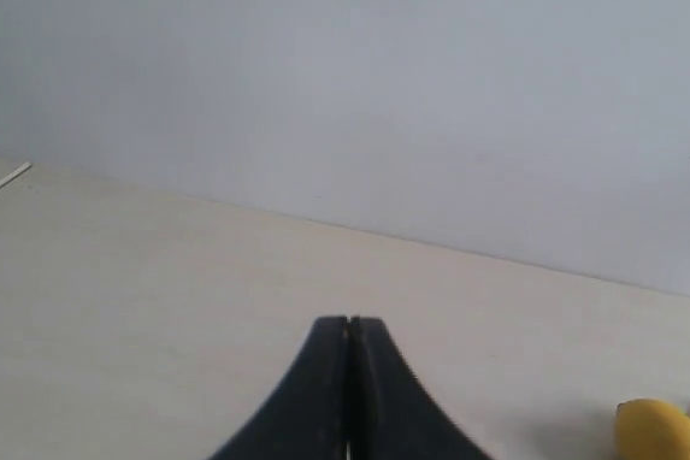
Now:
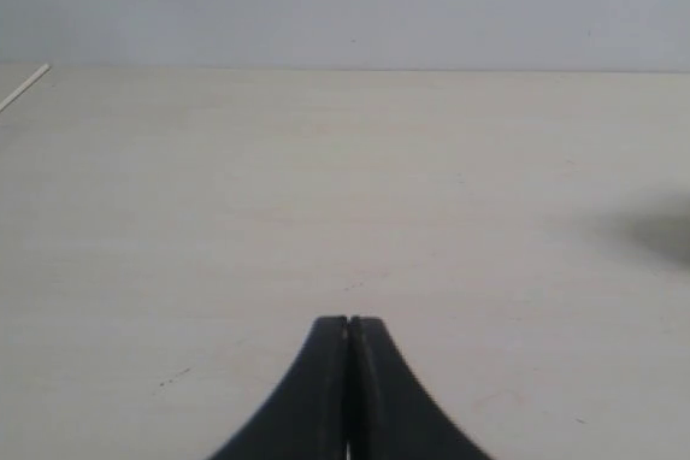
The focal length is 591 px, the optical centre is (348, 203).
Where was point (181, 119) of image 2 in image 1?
[148, 245]
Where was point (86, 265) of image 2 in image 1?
[29, 390]
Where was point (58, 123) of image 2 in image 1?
[29, 229]
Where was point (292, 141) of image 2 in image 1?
[247, 286]
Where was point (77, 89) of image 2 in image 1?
[54, 195]
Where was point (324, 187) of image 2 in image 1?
[269, 341]
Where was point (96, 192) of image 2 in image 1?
[53, 310]
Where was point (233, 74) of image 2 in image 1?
[205, 204]
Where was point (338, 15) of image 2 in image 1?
[312, 173]
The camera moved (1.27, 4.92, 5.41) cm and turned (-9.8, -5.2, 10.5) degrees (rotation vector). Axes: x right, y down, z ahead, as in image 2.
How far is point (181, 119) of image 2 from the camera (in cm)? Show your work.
Same point in image 1: (148, 245)
Lens distortion: small
Corrected for the turn = (148, 245) rotated by (9.8, 5.2, -10.5) degrees = (208, 174)
Disparity in y = 174 - 119 = 55 px
Pixels from centre = 174 - 203 = -29 px
Depth = (focal length * move down - pixels from centre * move ahead) / disparity = (591 * 4.92 - (-29) * 5.41) / 55 = (2907.72 - (-156.89)) / 55 = 3064.61 / 55 = 55.7 cm
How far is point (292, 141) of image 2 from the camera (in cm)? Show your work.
Same point in image 1: (247, 286)
Lens distortion: small
Corrected for the turn = (247, 286) rotated by (9.8, 5.2, -10.5) degrees = (309, 196)
Disparity in y = 196 - 141 = 55 px
Pixels from centre = 196 - 203 = -7 px
Depth = (focal length * move down - pixels from centre * move ahead) / disparity = (591 * 4.92 - (-7) * 5.41) / 55 = (2907.72 - (-37.87)) / 55 = 2945.59 / 55 = 53.6 cm
